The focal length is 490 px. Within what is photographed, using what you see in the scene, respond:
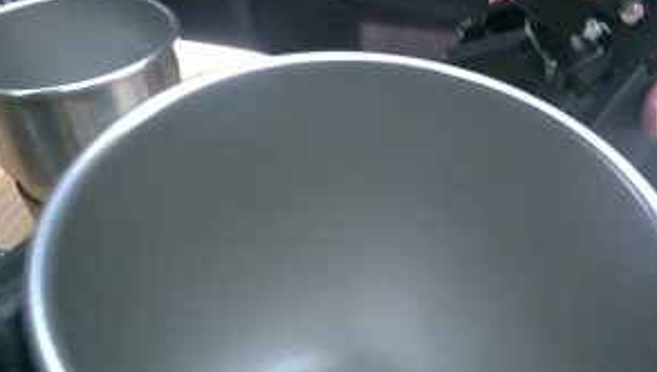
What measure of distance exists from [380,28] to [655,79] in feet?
3.260

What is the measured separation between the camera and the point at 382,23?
3.570ft

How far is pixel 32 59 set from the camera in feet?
0.630

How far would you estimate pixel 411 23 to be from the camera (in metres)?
1.071

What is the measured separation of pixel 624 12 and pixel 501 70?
54 millimetres

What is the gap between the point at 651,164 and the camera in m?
0.216

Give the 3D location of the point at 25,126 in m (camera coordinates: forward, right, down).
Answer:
(0.147, -0.093, -0.018)

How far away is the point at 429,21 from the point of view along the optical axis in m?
1.058

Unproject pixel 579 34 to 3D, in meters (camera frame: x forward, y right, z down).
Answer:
(0.163, 0.083, -0.050)

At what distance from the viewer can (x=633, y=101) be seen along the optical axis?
15.6 centimetres

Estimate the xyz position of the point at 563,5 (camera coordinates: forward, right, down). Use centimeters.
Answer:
(15.6, 7.4, -5.7)

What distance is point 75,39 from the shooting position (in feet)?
0.654

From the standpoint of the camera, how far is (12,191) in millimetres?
229

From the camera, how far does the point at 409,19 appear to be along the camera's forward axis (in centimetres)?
106.7
